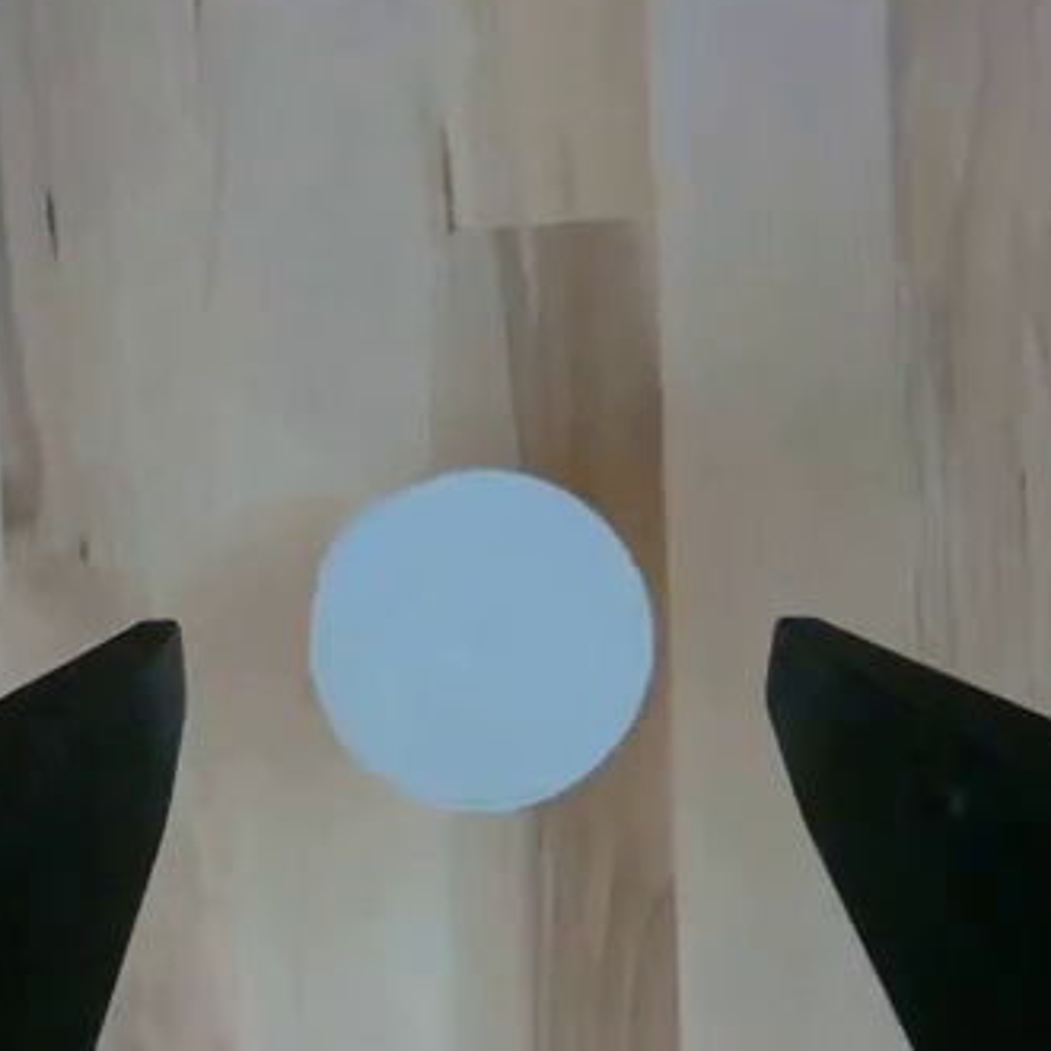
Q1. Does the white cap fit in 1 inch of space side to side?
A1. no

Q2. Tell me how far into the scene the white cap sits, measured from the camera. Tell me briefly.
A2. About 5.3 inches.

